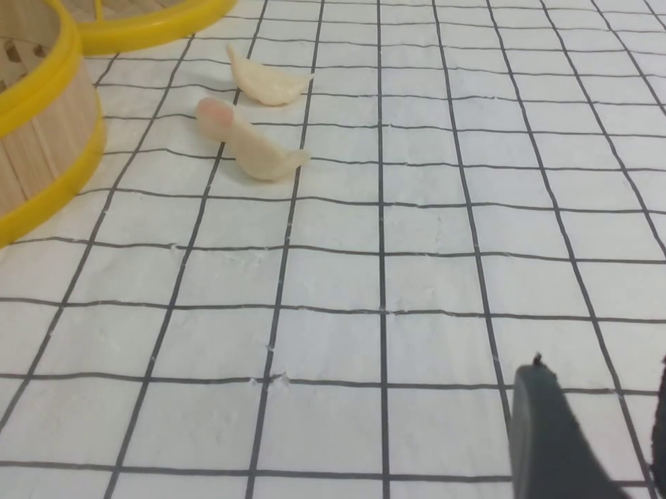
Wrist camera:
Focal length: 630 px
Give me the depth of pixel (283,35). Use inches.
19.5in from the camera.
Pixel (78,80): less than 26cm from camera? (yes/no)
No
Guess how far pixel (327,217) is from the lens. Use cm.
I'd say 33.5cm.
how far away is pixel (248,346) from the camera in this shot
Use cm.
27.1cm from the camera.
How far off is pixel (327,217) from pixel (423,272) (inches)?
My estimate is 2.5in.
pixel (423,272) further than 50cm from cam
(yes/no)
No
